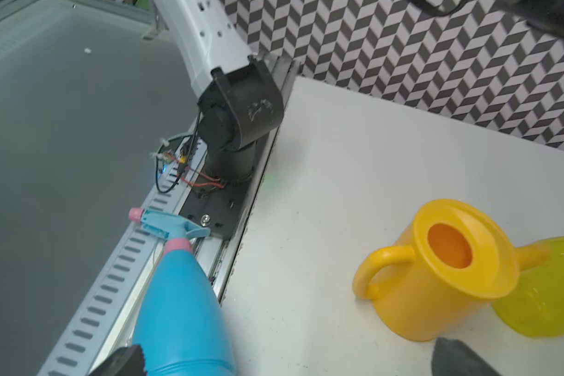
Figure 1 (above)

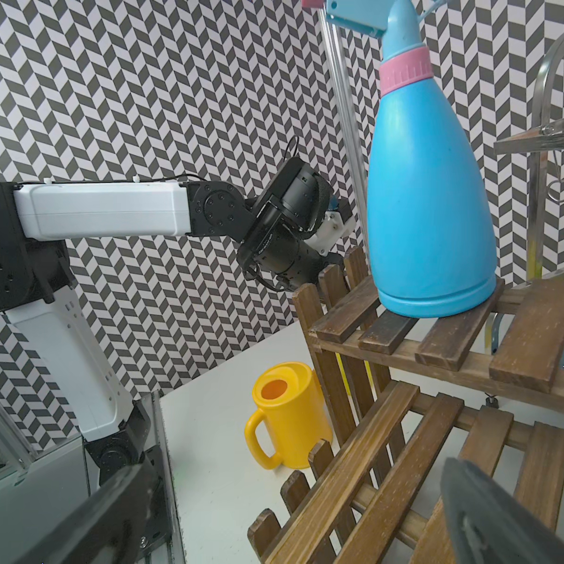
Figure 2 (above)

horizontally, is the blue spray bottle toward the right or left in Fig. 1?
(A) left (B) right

A

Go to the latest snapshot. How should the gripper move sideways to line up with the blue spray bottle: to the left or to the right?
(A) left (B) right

B

